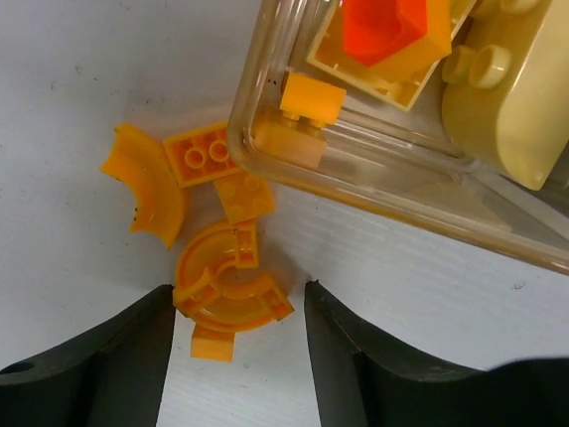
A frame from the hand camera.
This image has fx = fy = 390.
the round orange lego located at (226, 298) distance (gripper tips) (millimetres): 7
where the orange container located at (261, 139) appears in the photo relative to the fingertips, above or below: above
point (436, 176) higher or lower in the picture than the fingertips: higher
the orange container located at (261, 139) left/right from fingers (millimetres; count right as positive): 7
